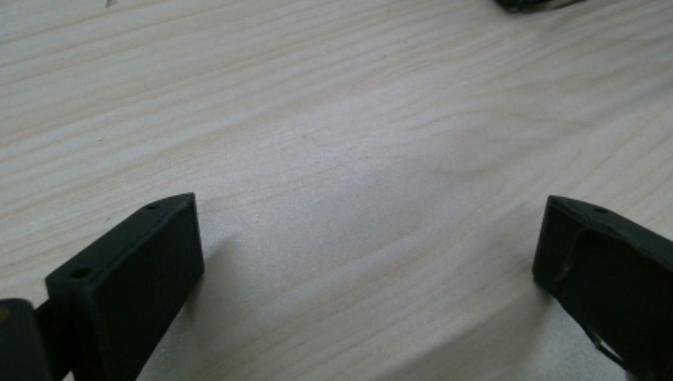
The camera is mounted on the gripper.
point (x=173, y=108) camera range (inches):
5
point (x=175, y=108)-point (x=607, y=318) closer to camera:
point (x=607, y=318)
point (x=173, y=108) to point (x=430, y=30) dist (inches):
4
